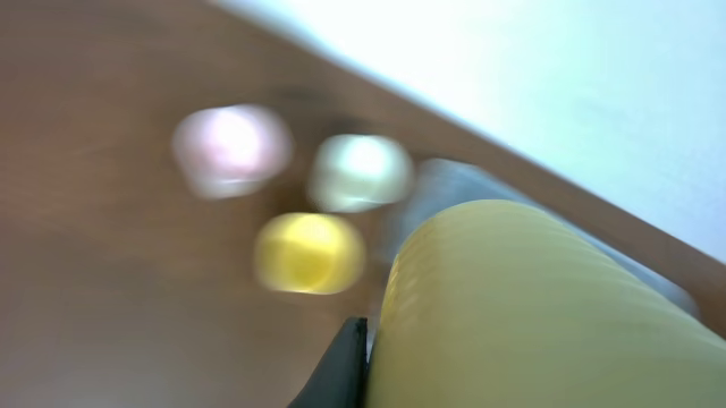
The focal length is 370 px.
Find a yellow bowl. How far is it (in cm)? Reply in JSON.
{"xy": [309, 251], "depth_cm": 37.2}
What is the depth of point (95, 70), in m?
0.411
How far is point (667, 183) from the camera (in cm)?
63.2
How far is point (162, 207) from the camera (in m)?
0.395
